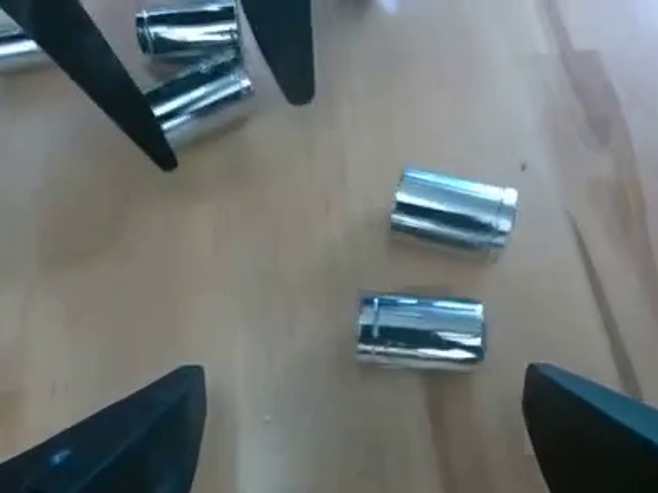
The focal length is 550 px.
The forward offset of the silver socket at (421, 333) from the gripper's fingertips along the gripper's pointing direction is 0.9 cm.
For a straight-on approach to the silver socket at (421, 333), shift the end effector 0.7 cm to the right and 0.8 cm up.
